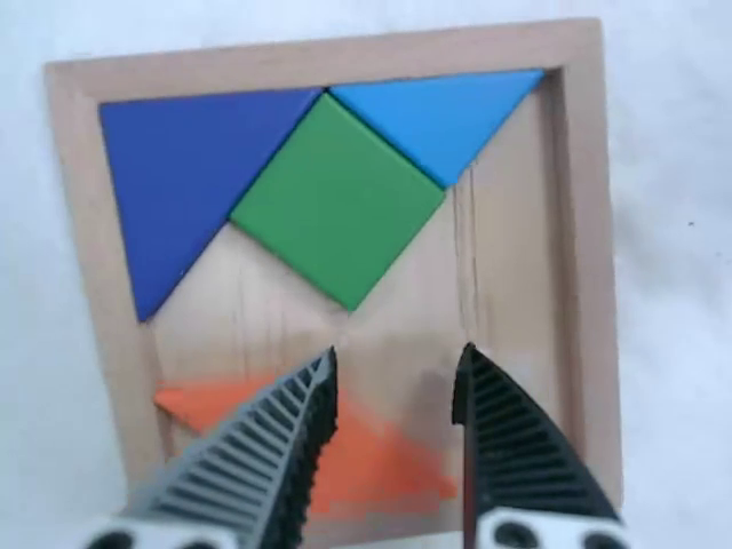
<question>Could you estimate how far the green square near (339,206) is from the camera?</question>
<answer>Estimated at 12.5 centimetres.</answer>
<question>Could you estimate how far the light blue triangle near (440,109) is from the camera?</question>
<answer>Estimated at 12.3 centimetres.</answer>
<question>Could you estimate how far the spot at pixel (580,40) is from the camera?</question>
<answer>Estimated at 12.5 centimetres.</answer>
<question>Could you estimate how far the dark blue triangle near (172,183) is from the camera?</question>
<answer>Estimated at 12.3 centimetres.</answer>
<question>Could you estimate how far the square wooden tray near (583,229) is from the camera?</question>
<answer>Estimated at 13.0 centimetres.</answer>
<question>Could you estimate how far the spot at pixel (310,355) is from the camera?</question>
<answer>Estimated at 13.3 centimetres.</answer>
